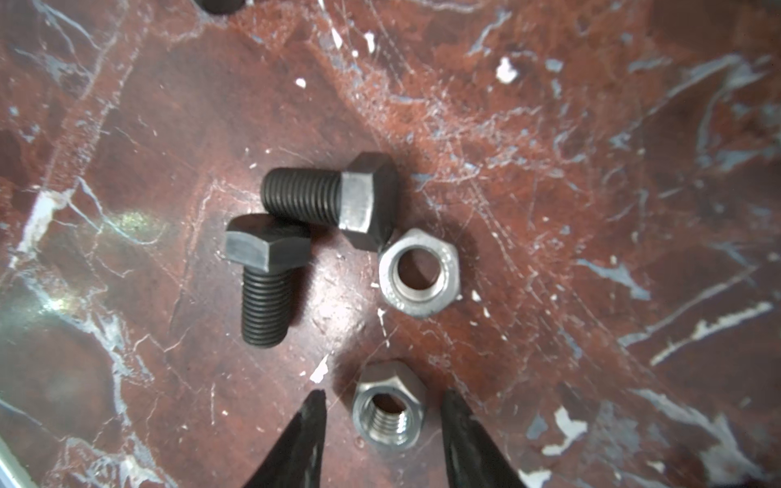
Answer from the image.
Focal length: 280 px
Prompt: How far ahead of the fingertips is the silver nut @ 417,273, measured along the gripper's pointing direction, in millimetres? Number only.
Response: 18

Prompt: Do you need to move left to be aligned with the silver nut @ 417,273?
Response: no

